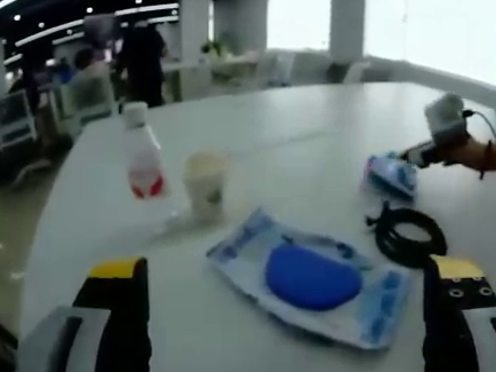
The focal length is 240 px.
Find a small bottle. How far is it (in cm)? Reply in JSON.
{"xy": [145, 175], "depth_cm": 25.6}
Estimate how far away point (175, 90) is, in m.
2.856
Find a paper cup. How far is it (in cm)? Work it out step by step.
Position in the image: (204, 177)
Edges: (185, 185), (223, 188)
Span in the image = sqrt((223 - 185)**2 + (188 - 185)**2) = 38 px
True span ~ 5.0 cm
Distance = focal length * true span / span in the image = 240 * 5.0 / 38 = 31.6 cm
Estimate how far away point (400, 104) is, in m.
1.057
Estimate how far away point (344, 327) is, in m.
0.173
